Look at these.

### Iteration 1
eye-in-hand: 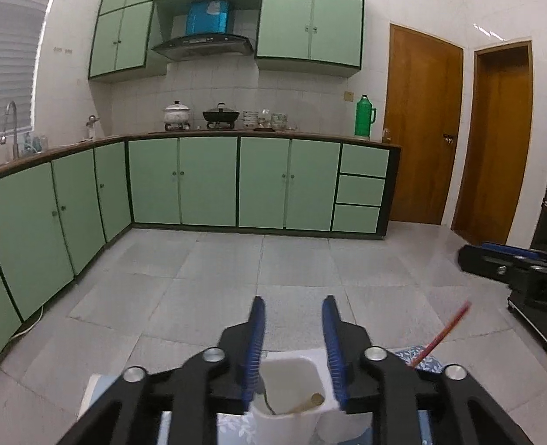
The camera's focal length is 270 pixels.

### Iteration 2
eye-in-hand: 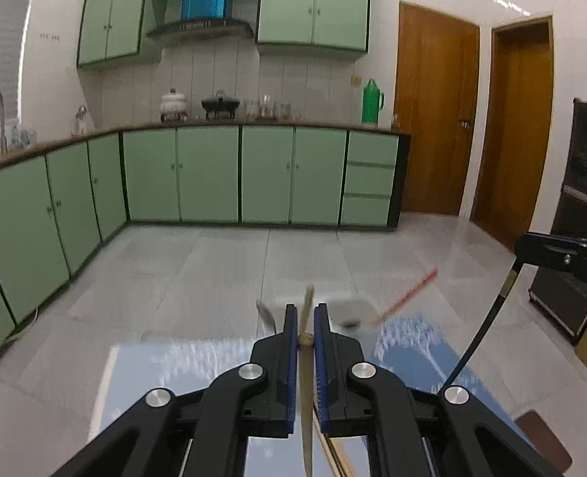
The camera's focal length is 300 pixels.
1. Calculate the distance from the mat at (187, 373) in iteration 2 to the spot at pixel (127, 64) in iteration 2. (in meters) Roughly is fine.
About 2.7 metres
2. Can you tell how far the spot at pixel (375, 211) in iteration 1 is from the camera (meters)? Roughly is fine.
About 2.0 metres
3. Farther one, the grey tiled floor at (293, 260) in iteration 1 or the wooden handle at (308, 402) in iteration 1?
The grey tiled floor
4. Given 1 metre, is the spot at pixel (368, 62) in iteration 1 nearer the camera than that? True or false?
False
